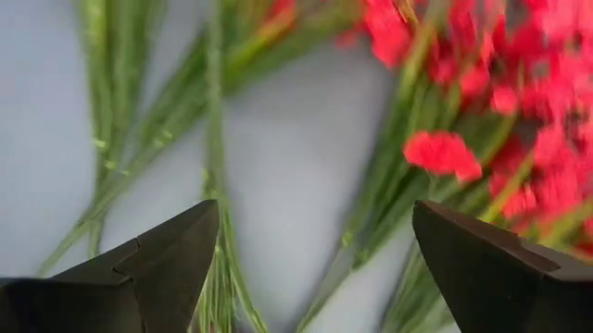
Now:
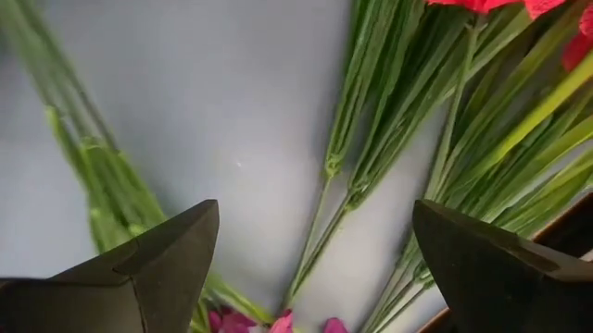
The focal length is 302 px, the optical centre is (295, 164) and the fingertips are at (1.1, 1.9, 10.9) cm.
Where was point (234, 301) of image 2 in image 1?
[256, 325]
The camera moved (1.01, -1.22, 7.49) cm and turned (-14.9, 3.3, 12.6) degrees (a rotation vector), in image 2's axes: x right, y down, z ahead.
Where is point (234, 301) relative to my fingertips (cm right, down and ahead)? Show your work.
Match in image 1: (256, 325)
Lens distortion: small
Without the rotation = (256, 325) rotated by (14.9, -3.3, -12.6) degrees = (268, 242)
Parallax in y = 242 - 301 = -59 px
Pixels from centre = 242 - 164 = 78 px
Depth = (focal length × move down - pixels from centre × move ahead) / parallax = (302 × (-1.22) - 78 × 7.49) / (-59) = (-368.44 - 584.22) / (-59) = -952.66 / (-59) = 16.1 cm
Right of the camera = (x - centre x) × depth / focal length = (234 - 295) × 16.1 / 302 = -3.3 cm
Down from the camera = (y - centre y) × depth / focal length = (301 - 164) × 16.1 / 302 = 7.3 cm
Offset = (right, down, depth) - fingertips = (-3.3, 7.3, 16.1) - (1.1, 1.9, 10.9) = (-4.4, 5.4, 5.2) cm
If I closed now, would that point be between the fingertips? no
